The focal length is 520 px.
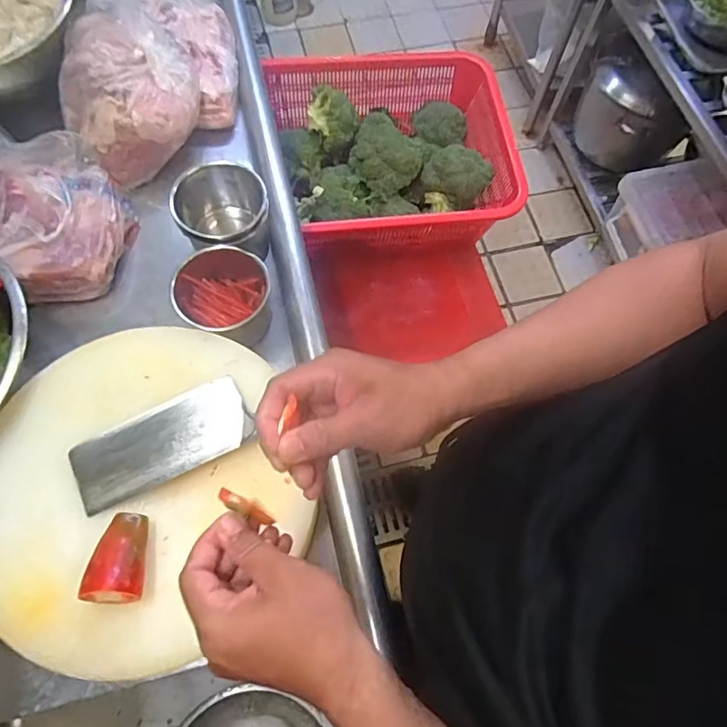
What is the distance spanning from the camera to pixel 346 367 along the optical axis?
35.7 cm

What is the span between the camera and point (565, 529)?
28.4 cm

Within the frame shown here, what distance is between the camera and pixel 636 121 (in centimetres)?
140.6

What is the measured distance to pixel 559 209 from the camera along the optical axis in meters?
1.692

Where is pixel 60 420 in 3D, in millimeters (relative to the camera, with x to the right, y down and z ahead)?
(-331, 62, 563)

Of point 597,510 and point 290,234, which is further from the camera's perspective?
point 290,234

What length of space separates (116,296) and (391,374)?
1.731 ft

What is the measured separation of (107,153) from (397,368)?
61.0 centimetres

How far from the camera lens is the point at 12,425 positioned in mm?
547

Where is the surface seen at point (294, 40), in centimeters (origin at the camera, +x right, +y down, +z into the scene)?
(-26.6, -124.6, 198.9)

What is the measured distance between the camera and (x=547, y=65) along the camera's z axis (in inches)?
64.49

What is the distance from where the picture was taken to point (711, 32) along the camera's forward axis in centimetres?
117.8

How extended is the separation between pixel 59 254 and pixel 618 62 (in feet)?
4.995

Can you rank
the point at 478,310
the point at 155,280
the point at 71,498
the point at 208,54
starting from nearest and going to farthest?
the point at 71,498 < the point at 155,280 < the point at 208,54 < the point at 478,310

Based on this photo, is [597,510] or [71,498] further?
[71,498]

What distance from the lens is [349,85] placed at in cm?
101.6

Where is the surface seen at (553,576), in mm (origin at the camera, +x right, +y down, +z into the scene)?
(102, 114, 276)

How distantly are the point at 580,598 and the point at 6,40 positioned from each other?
98.1 cm

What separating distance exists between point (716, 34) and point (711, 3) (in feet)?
0.238

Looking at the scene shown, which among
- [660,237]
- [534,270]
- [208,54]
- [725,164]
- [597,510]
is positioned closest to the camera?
[597,510]

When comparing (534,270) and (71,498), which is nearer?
(71,498)

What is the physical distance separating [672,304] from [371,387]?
0.762 feet

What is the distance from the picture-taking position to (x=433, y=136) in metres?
1.006
